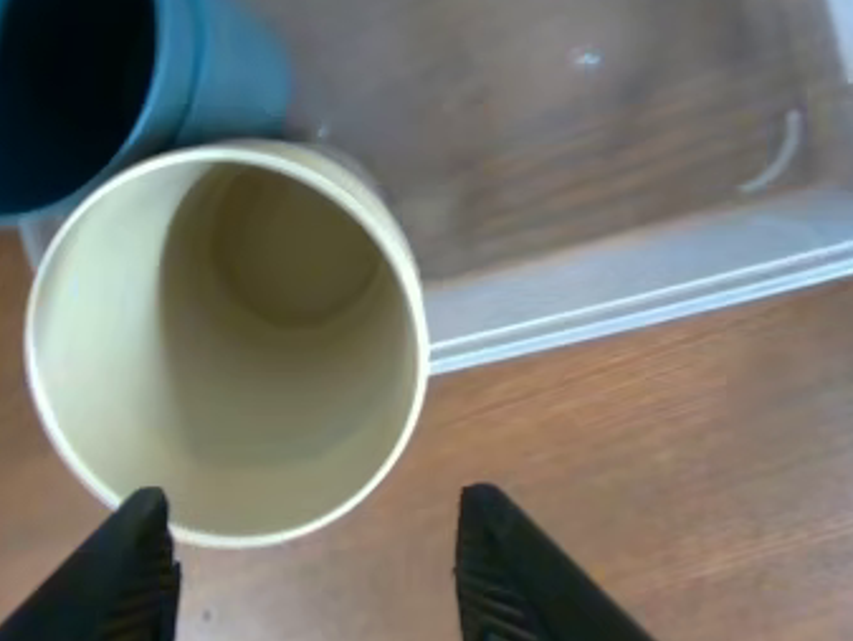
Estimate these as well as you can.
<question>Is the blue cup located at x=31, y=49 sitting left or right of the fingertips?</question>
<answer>Left</answer>
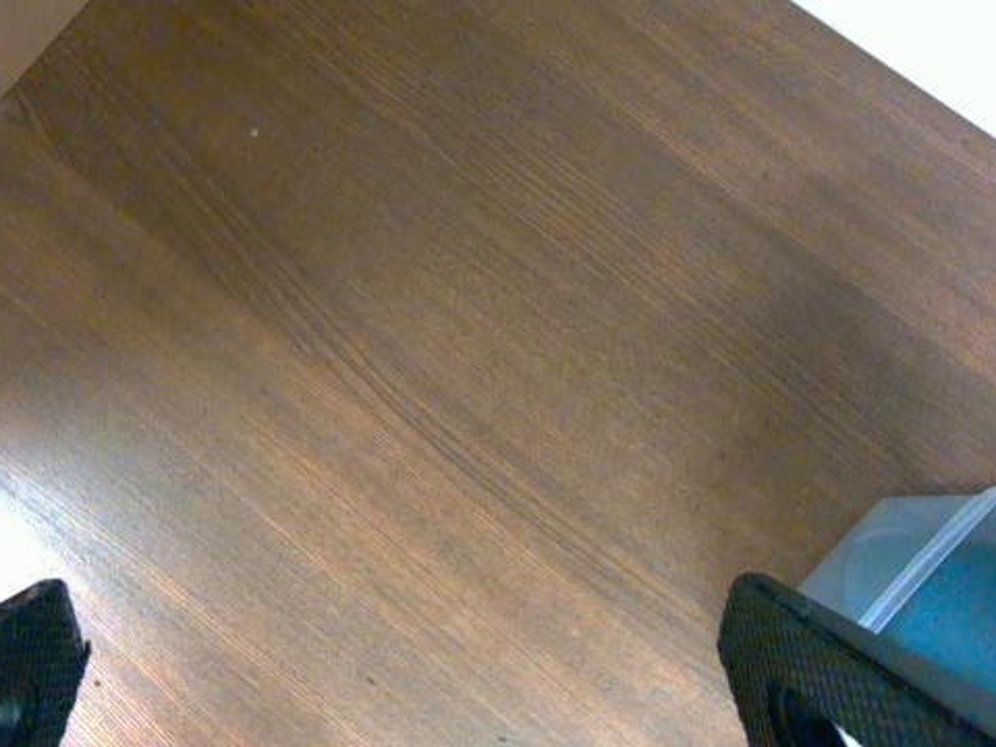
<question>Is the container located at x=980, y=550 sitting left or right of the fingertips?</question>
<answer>Right</answer>
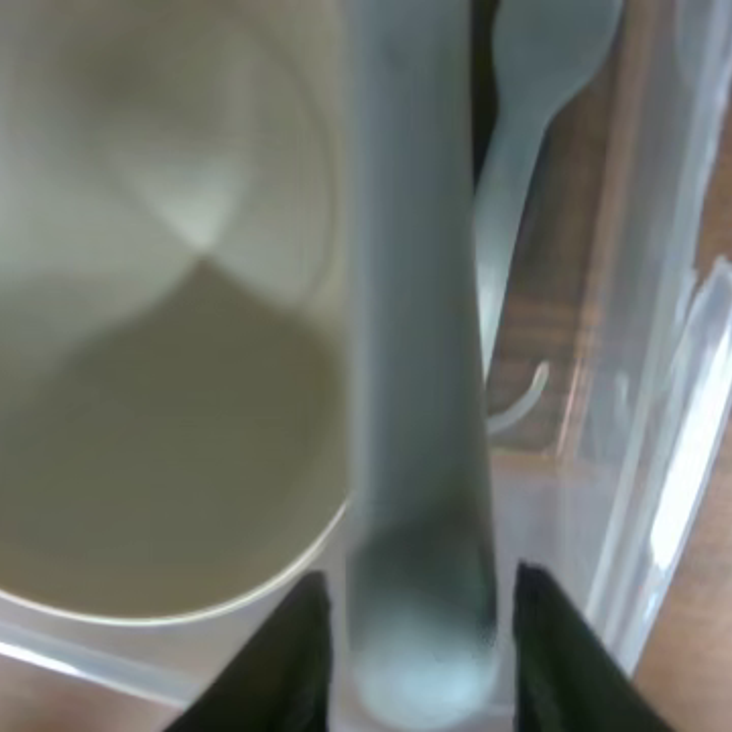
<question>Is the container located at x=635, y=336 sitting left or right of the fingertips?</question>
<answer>Right</answer>
